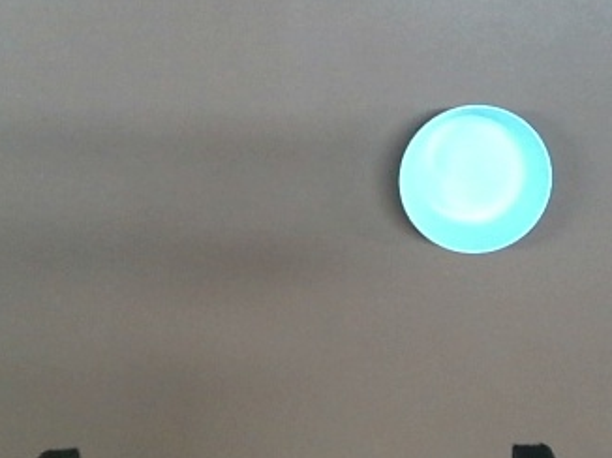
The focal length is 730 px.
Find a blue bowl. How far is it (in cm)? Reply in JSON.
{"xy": [477, 177], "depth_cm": 61.1}
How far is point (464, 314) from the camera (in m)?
0.650
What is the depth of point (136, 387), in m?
0.688
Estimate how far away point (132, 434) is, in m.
0.700
